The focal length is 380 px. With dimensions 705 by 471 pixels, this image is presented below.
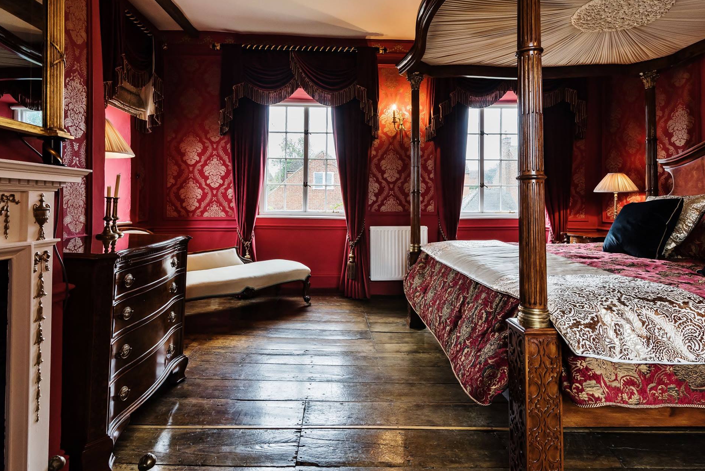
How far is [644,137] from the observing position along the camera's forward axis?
404cm

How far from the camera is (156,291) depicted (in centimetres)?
196

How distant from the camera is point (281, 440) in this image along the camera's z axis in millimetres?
1737

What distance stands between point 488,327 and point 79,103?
206 cm

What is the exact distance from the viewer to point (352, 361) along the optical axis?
2614 mm

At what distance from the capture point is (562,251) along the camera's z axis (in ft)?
8.91

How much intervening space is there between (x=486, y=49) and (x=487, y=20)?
0.61 meters

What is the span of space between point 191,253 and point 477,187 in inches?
137

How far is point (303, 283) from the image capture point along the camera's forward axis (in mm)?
4169

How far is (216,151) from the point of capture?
4.48 m

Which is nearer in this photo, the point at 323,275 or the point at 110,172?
the point at 110,172

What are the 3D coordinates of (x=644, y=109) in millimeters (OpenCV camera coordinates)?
(3128, -1353, 4069)

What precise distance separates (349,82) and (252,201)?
175 cm

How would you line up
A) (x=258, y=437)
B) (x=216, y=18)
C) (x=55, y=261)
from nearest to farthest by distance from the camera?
(x=55, y=261), (x=258, y=437), (x=216, y=18)

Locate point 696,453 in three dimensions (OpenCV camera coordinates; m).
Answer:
(1.45, 0.91, 1.62)

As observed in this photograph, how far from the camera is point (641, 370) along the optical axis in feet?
4.40

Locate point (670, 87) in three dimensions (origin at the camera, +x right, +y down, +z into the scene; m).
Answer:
(3.03, -1.41, 3.60)

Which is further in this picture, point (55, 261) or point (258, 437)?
point (258, 437)

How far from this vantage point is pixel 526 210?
1379mm

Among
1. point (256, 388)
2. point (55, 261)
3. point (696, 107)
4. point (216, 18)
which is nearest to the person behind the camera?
point (55, 261)

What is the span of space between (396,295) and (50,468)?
3.64 metres

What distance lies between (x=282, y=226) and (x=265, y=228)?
213 mm
